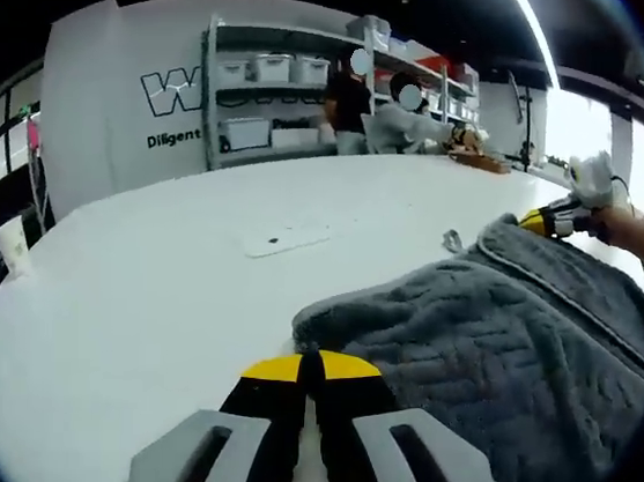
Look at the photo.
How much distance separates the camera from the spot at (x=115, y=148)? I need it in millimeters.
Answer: Approximately 1484 millimeters.
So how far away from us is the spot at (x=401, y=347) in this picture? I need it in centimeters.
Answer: Approximately 11.4 centimeters.
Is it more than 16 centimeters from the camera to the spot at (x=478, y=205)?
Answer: Yes.
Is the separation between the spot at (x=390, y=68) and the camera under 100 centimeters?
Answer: No.
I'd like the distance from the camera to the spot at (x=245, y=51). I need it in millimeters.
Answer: Approximately 1789 millimeters.
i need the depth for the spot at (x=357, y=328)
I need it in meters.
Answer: Approximately 0.127 meters.
